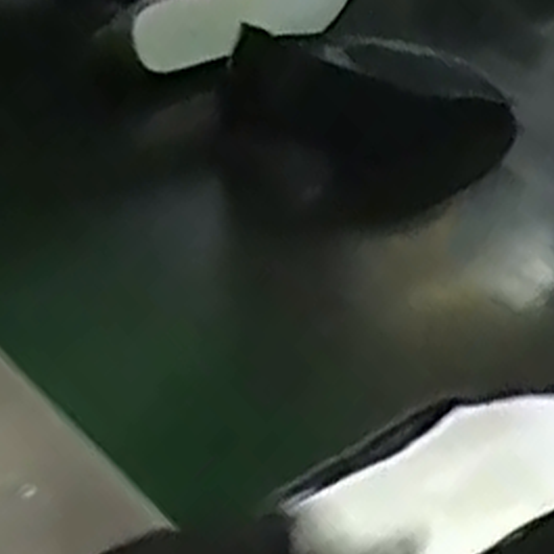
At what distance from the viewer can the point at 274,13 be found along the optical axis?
1.17m

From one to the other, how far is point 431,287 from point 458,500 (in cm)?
183.5

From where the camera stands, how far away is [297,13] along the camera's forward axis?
1204 millimetres

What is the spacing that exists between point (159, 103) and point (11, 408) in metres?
0.50

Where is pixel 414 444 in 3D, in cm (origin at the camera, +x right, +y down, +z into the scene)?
(5.6, 6.8, 51.2)

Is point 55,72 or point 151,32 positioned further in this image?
point 55,72

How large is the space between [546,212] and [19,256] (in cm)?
102.6

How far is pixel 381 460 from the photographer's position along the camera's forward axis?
0.49 meters

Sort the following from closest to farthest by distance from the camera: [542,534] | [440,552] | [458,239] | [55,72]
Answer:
[440,552], [542,534], [55,72], [458,239]

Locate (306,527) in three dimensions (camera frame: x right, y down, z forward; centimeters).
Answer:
(0.9, 8.1, 40.3)

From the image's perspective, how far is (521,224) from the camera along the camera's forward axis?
2.16 meters

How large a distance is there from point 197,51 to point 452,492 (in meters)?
0.73

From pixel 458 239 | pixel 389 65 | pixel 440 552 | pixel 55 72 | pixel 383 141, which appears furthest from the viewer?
pixel 458 239

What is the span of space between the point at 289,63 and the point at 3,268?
555 mm

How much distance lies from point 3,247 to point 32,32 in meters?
0.25

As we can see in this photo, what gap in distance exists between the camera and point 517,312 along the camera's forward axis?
2161 millimetres

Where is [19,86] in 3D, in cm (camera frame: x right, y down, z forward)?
(-26.4, -19.6, 127.5)

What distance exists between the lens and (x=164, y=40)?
3.612 ft

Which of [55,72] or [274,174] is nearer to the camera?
[274,174]

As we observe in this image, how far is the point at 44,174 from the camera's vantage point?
131.5cm

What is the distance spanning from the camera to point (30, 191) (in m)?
1.33

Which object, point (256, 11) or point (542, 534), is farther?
point (256, 11)

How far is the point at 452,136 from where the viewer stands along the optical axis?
1.04 m
